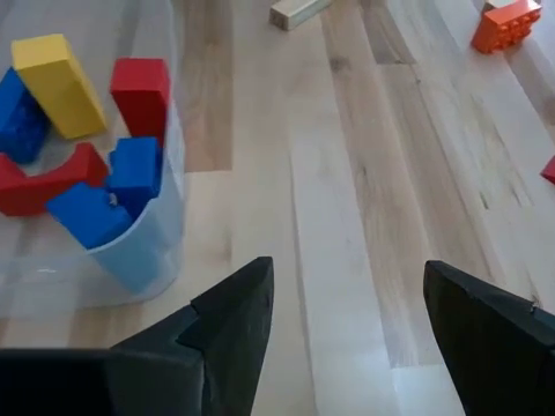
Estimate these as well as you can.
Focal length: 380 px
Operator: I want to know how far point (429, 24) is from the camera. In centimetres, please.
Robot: 37.7
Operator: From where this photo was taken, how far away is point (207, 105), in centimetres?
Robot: 31.8
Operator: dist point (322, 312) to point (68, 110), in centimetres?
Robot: 21.1
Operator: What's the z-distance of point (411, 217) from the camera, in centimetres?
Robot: 25.5
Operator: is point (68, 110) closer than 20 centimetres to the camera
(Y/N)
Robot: N
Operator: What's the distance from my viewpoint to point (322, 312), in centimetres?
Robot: 22.2
